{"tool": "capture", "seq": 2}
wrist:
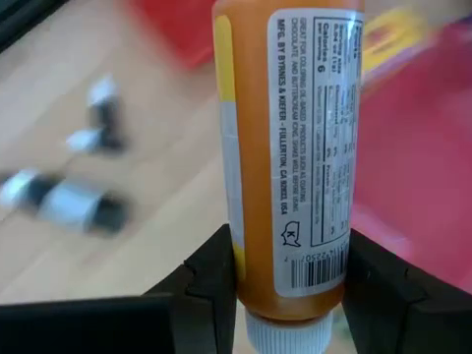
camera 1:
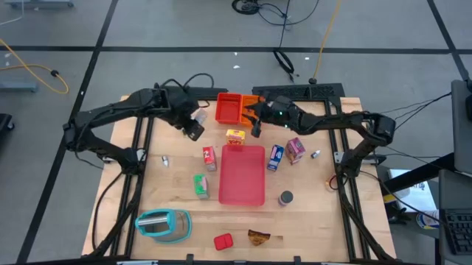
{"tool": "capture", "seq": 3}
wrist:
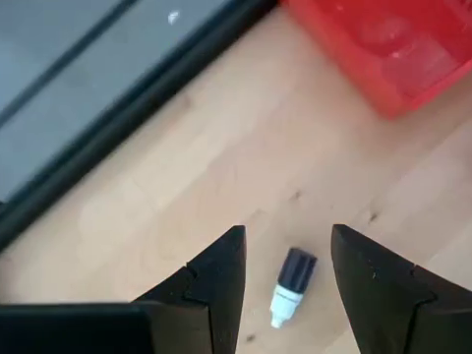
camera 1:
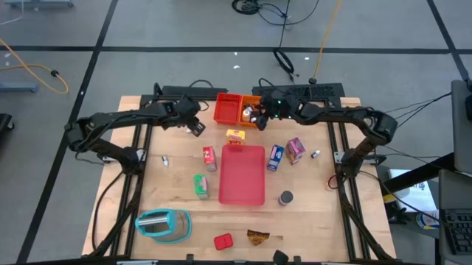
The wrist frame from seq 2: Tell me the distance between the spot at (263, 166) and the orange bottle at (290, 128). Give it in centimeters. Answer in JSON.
{"estimate_cm": 1.0}

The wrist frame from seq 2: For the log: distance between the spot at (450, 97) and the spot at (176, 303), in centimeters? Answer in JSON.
{"estimate_cm": 41.2}

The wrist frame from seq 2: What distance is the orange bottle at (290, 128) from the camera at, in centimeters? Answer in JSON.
{"estimate_cm": 6.3}

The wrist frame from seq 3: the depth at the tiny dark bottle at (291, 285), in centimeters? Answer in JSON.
{"estimate_cm": 18.3}

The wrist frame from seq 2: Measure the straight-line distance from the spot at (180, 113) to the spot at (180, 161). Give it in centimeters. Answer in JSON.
{"estimate_cm": 4.8}

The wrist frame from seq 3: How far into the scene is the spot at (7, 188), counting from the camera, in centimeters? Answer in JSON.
{"estimate_cm": 135.8}

